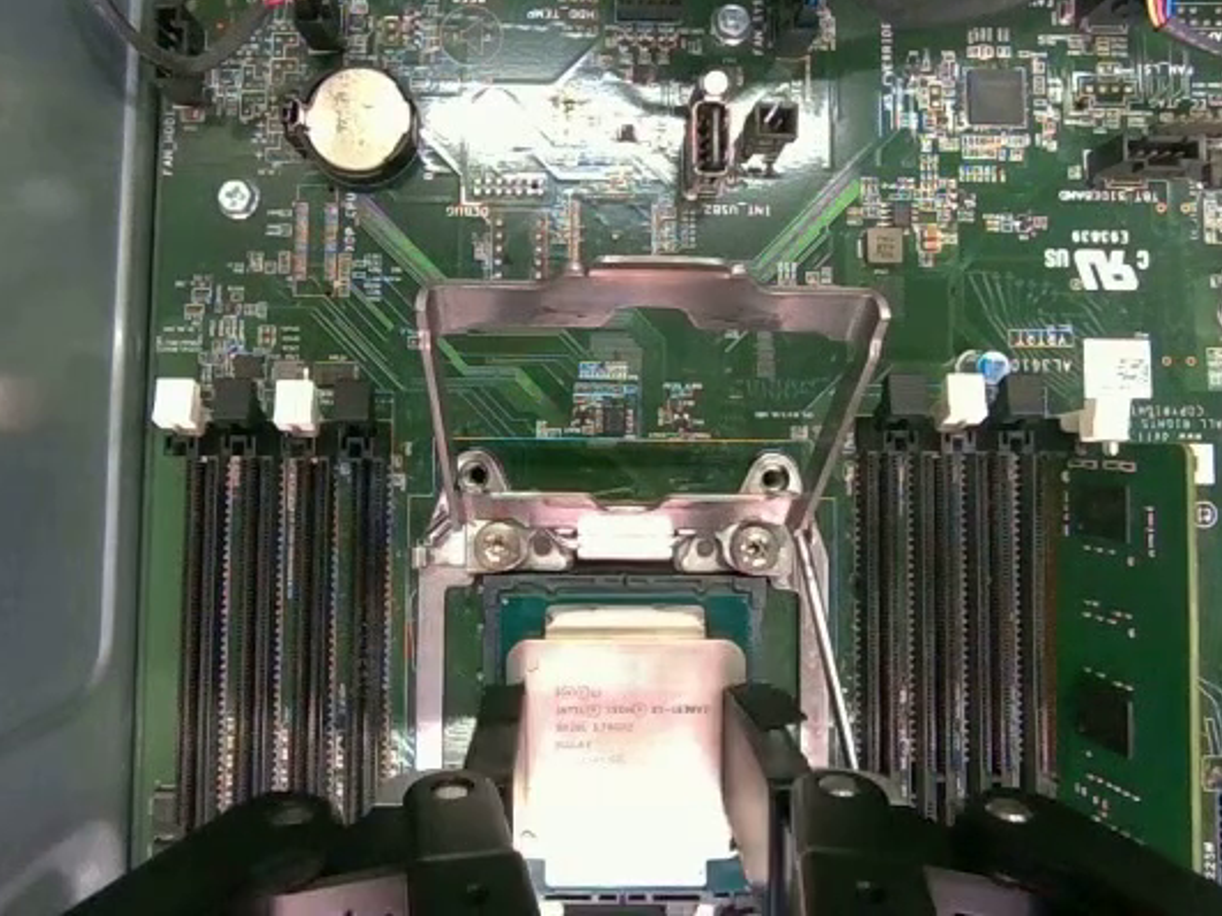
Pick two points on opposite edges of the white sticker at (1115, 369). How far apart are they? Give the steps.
Actual size ~ 1.3 cm
Edge pixels: (1085, 369), (1151, 369)
Size in pixels = 1151 - 1085 = 66 px
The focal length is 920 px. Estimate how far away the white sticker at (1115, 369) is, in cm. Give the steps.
Distance = focal length * actual size / size in pixels = 920 * 1.3 / 66 = 18.1 cm
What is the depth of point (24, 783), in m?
0.138
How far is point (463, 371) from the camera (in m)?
0.173
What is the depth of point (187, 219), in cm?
17.5
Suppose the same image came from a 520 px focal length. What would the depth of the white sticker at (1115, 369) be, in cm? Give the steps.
Distance = focal length * actual size / size in pixels = 520 * 1.3 / 66 = 10.2 cm
